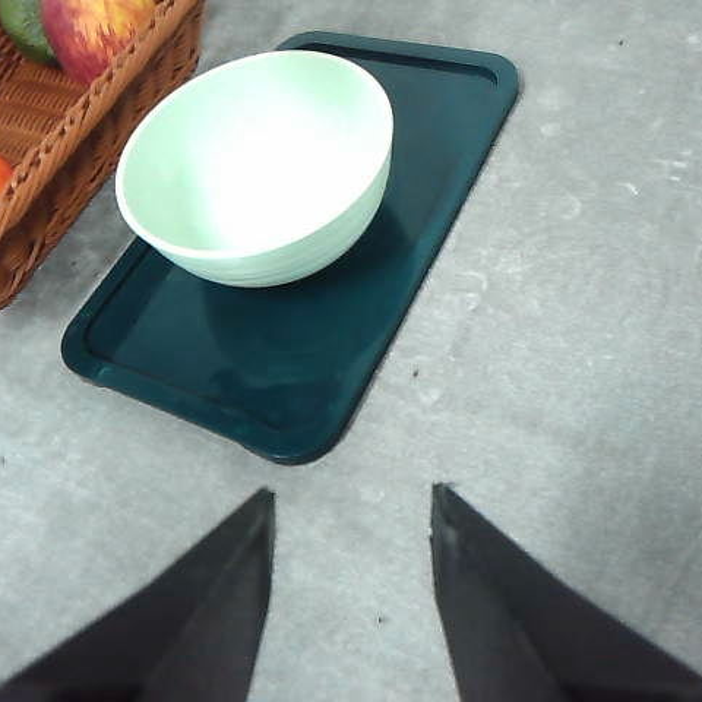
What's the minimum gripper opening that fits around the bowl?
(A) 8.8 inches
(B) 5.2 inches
B
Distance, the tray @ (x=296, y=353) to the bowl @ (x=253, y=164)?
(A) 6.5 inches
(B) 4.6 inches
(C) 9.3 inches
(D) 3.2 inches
B
